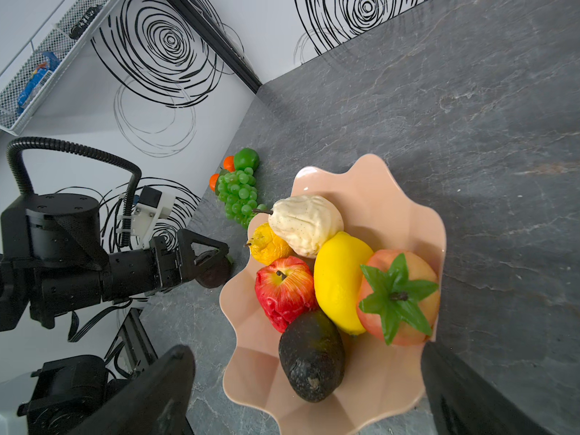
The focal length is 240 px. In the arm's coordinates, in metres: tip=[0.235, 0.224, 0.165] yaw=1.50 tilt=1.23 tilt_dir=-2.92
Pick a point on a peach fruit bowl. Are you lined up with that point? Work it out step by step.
Peach fruit bowl: pixel (380, 395)
Going straight down, the gripper lands at: (399, 377)
Offset right in the image ≈ -0.021 m
Offset up in the image ≈ -0.007 m
Image right, in the arm's axes = (cos(yaw), sin(yaw)) = (cos(1.50), sin(1.50)) = (0.071, 0.997)
Image up, in the arm's axes = (-sin(yaw), cos(yaw)) = (-0.997, 0.071)
Move = offset right × image right + offset up × image up = -0.021 × (0.071, 0.997) + (-0.007) × (-0.997, 0.071) = (0.005, -0.021) m
Target = tip + move = (0.235, 0.224) + (0.005, -0.021) = (0.240, 0.203) m
Distance to move = √(0.005² + (-0.021)²) = 0.022 m
Lined up (within 0.02 m)? 0.022 ≥ 0.02, so no
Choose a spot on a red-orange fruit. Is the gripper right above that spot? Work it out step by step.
Red-orange fruit: pixel (400, 297)
Going straight down, the gripper lands at: (399, 377)
Offset right in the image ≈ 0.025 m
Offset up in the image ≈ 0.030 m
Image right, in the arm's axes = (cos(yaw), sin(yaw)) = (cos(1.50), sin(1.50)) = (0.071, 0.997)
Image up, in the arm's axes = (-sin(yaw), cos(yaw)) = (-0.997, 0.071)
Move = offset right × image right + offset up × image up = 0.025 × (0.071, 0.997) + 0.030 × (-0.997, 0.071) = (-0.028, 0.027) m
Target = tip + move = (0.235, 0.224) + (-0.028, 0.027) = (0.207, 0.251) m
Distance to move = √((-0.028)² + 0.027²) = 0.039 m
Lined up (within 0.02 m)? 0.039 ≥ 0.02, so no
